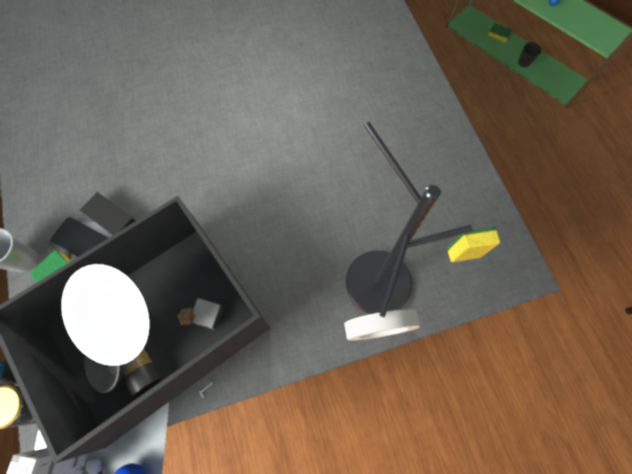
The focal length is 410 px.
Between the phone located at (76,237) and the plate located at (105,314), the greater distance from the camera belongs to the phone.
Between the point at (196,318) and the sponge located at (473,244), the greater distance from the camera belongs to the point at (196,318).
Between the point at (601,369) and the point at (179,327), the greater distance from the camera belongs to the point at (601,369).
